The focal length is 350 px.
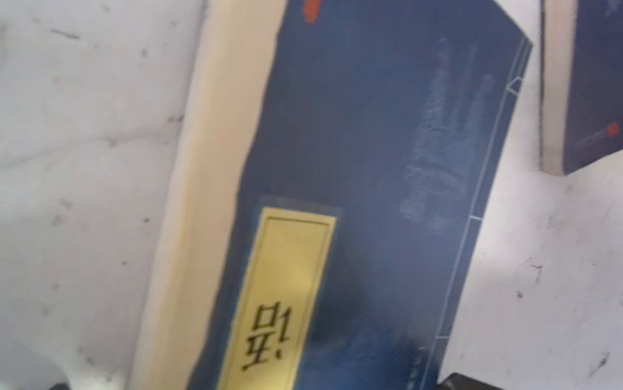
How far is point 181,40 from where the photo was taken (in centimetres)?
8.8

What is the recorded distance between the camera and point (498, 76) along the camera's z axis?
158 mm

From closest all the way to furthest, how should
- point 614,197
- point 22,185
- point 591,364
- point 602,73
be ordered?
1. point 22,185
2. point 602,73
3. point 614,197
4. point 591,364

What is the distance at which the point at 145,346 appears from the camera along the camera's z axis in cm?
9.3

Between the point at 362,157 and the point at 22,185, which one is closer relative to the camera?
the point at 22,185

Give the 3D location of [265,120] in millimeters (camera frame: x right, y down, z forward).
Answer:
(-13, -19, 94)

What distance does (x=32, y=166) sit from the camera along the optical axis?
0.241 ft

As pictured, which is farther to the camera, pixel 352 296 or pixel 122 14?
pixel 352 296

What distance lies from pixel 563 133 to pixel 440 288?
0.09 meters

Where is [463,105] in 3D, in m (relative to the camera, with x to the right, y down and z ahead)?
(0.055, -0.031, 0.143)

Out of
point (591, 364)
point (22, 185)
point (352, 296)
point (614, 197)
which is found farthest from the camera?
point (591, 364)

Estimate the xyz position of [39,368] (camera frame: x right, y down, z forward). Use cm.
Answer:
(-7.1, 4.3, 8.1)

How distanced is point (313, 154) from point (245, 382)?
6.5 centimetres

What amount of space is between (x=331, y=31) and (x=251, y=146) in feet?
0.13

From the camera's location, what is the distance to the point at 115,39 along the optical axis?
80 mm

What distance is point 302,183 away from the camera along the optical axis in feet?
0.34

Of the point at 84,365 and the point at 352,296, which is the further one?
the point at 352,296

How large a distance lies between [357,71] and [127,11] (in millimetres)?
64

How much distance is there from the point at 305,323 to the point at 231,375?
26mm

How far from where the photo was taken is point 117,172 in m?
0.09

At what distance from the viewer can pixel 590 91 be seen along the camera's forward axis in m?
0.18

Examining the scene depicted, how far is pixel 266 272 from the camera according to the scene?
0.10 metres
